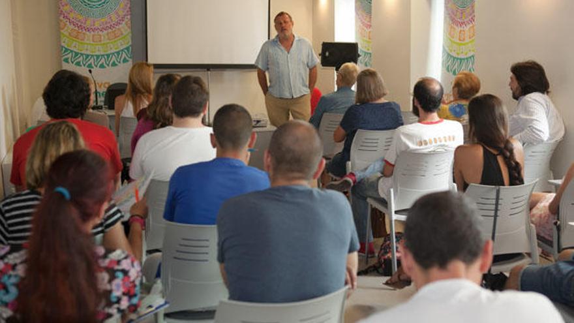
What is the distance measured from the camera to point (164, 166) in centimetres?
336

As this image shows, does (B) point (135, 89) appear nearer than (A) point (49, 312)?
No

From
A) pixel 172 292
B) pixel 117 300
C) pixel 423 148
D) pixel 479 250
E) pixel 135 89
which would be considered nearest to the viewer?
pixel 479 250

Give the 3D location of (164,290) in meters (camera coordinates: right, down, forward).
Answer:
(-0.48, 0.51, 2.64)

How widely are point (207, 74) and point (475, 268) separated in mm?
8538

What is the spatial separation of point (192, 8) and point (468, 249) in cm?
834

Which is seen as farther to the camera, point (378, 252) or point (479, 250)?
point (378, 252)

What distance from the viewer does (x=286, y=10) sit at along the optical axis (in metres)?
10.9

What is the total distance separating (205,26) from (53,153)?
736 cm

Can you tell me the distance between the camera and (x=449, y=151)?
13.5 ft

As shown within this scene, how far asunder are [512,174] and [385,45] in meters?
5.89

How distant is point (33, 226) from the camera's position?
1643 mm

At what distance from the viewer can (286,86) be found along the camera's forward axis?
25.0 ft

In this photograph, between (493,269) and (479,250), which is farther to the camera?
(493,269)

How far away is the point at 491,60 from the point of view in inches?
260

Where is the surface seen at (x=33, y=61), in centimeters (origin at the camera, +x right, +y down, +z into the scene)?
(-326, -129, 862)

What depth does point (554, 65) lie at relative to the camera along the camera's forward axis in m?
5.62

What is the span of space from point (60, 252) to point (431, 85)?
10.3ft

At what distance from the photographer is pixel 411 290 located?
4305 mm

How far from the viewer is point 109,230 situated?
94.4 inches

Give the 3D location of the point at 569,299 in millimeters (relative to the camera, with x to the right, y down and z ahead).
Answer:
(1056, 514, 2502)

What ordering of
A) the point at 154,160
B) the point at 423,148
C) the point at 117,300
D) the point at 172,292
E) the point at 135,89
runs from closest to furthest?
the point at 117,300 < the point at 172,292 < the point at 154,160 < the point at 423,148 < the point at 135,89

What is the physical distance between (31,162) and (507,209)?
230 centimetres
